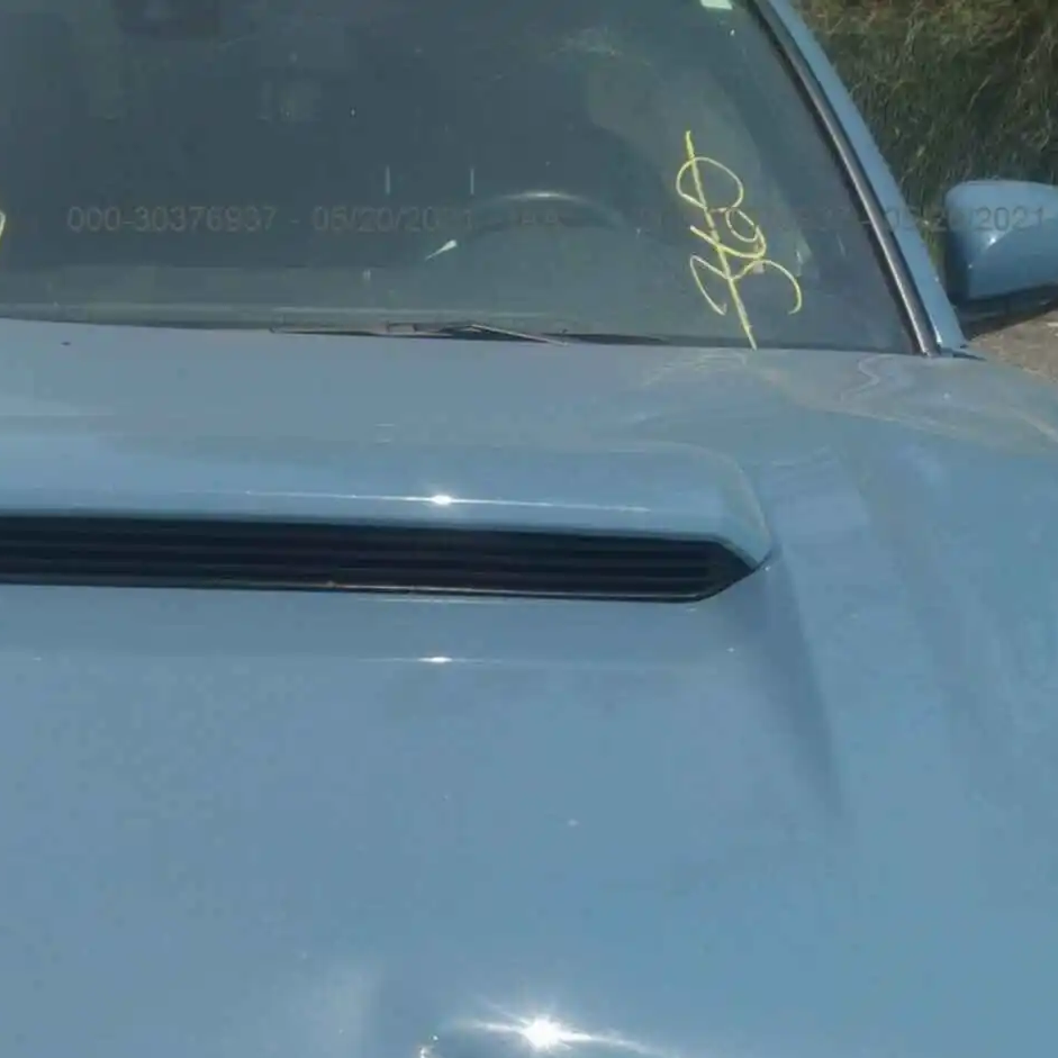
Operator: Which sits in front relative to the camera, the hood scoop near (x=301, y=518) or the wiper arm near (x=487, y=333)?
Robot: The hood scoop
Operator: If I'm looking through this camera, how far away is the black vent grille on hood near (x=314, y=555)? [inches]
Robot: 107.9 in
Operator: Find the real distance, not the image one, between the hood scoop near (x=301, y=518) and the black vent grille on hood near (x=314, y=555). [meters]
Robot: 0.033 m
